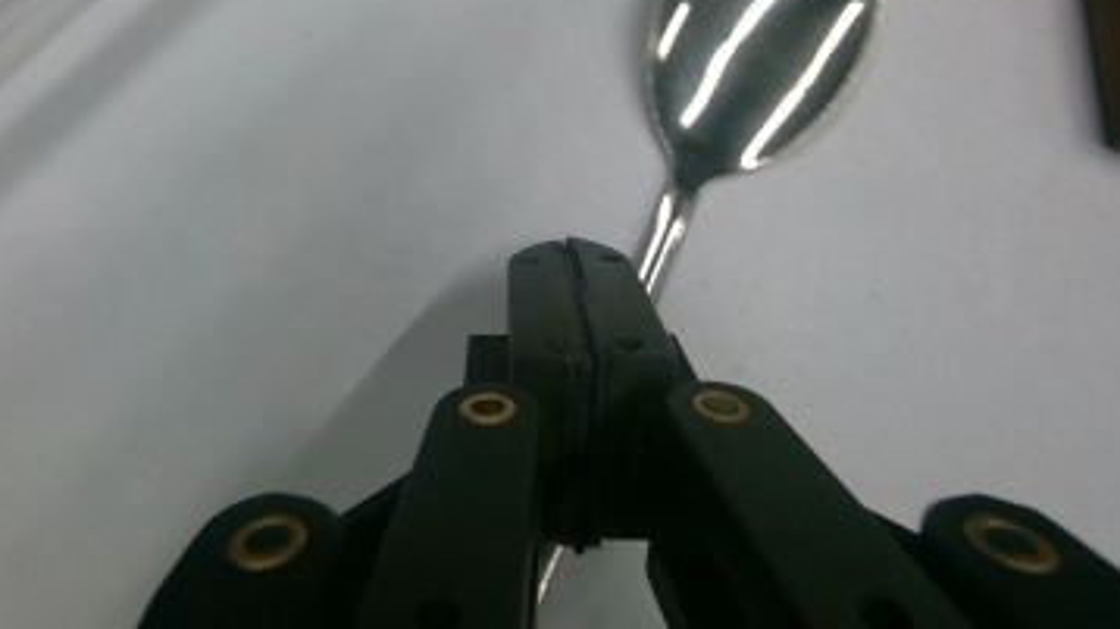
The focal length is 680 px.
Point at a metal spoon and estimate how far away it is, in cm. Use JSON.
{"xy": [758, 32], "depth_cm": 11.1}
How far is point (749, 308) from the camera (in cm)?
11.4
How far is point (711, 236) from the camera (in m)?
0.12
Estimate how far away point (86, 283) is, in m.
0.11
